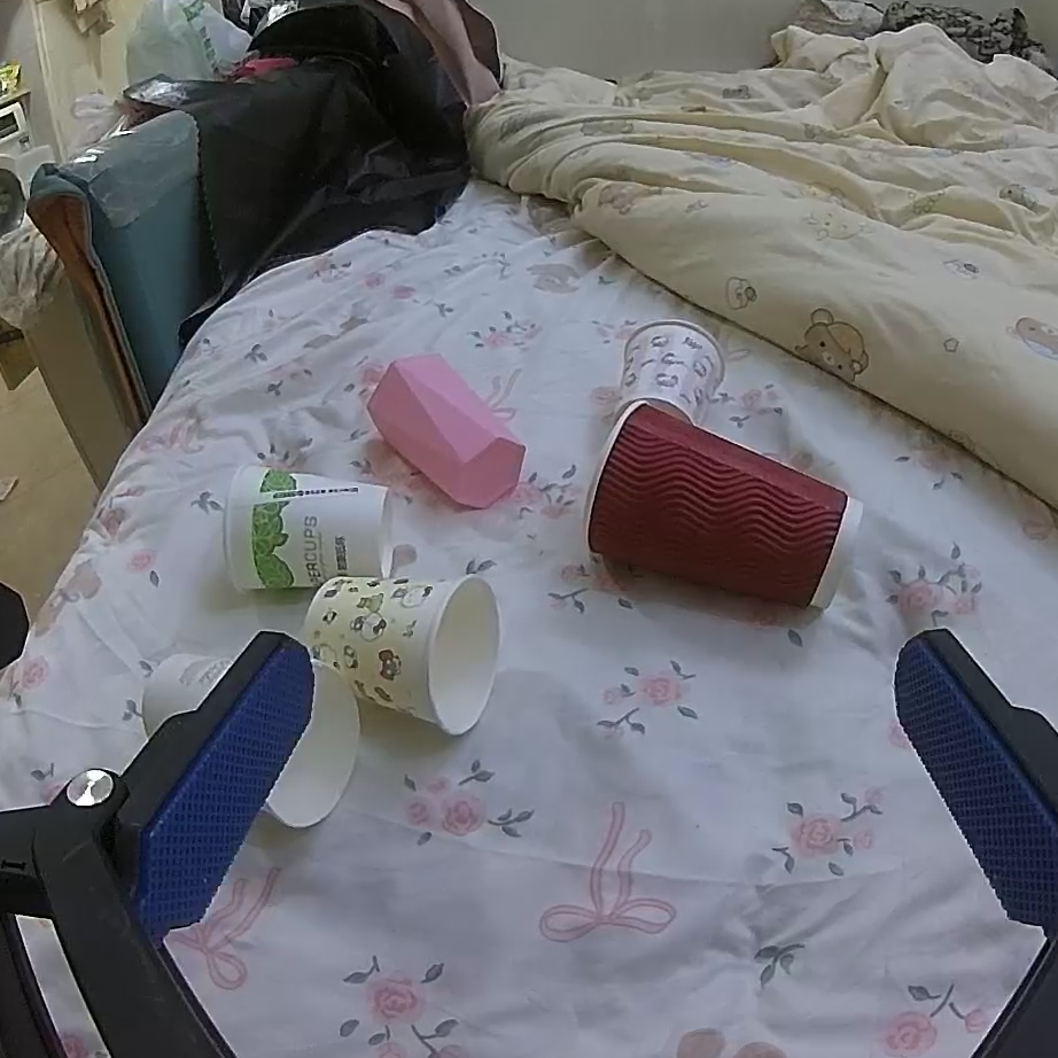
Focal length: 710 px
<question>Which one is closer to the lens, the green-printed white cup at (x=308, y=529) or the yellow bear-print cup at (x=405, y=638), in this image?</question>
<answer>The yellow bear-print cup is the nearer one.</answer>
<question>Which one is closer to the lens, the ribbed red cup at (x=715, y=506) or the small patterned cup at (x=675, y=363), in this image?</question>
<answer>The ribbed red cup is the nearer one.</answer>
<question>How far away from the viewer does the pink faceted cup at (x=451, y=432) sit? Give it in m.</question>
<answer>Roughly 0.413 m.</answer>
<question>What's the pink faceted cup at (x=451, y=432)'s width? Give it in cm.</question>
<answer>My estimate is 6.0 cm.</answer>
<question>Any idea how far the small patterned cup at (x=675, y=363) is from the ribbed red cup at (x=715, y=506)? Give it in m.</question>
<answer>Roughly 0.140 m.</answer>
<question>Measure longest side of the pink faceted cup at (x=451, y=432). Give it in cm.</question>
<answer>close to 11.4 cm</answer>
